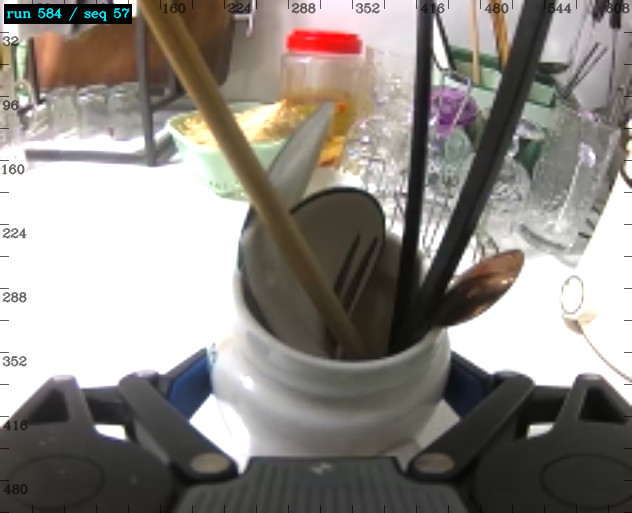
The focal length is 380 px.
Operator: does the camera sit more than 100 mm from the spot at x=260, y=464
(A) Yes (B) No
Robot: (B) No
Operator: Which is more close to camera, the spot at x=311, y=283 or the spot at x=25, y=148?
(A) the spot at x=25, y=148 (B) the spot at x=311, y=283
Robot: (B) the spot at x=311, y=283
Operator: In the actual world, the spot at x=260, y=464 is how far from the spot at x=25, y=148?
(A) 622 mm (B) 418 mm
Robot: (A) 622 mm
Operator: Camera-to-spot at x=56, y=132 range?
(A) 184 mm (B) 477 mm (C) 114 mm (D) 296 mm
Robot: (B) 477 mm
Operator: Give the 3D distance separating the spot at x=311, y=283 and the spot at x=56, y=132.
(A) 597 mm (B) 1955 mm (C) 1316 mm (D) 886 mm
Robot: (A) 597 mm
